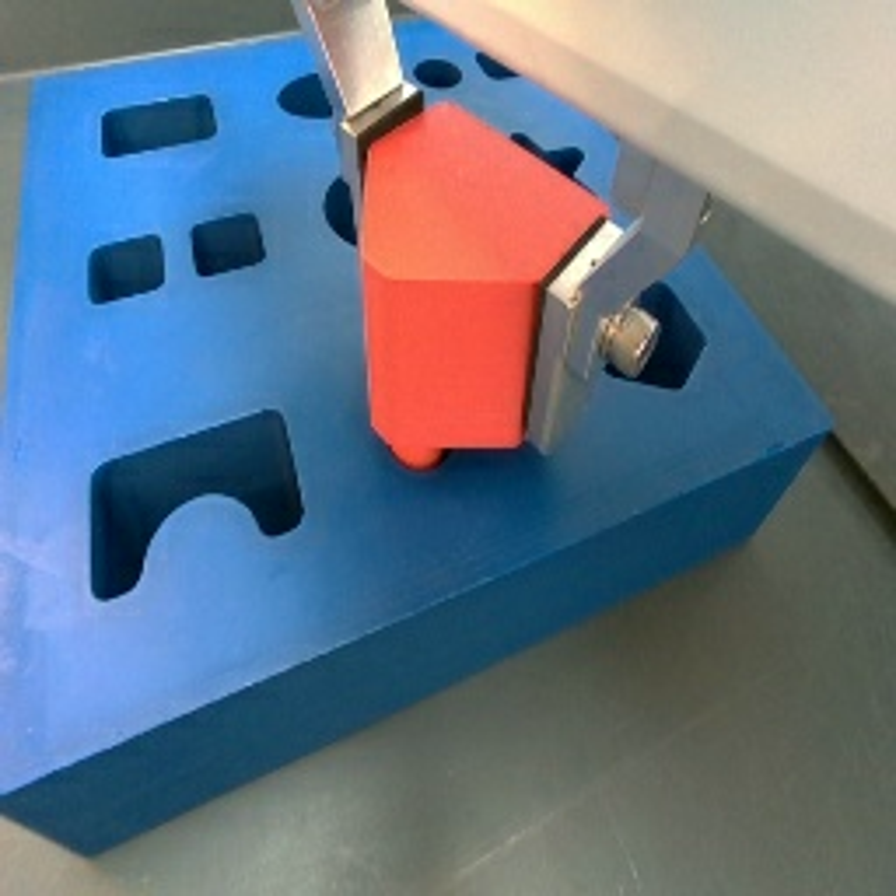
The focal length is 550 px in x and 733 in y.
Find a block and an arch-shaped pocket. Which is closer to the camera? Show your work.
Block: at (421, 579), depth ≈ 13.2 cm
Arch-shaped pocket: at (194, 467), depth ≈ 15.5 cm
Depths: 13.2 < 15.5
Closer: block
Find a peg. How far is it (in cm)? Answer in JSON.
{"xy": [467, 309], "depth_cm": 11.2}
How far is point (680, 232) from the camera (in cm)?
9.1
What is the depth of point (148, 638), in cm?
12.2
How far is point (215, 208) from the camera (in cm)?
19.5
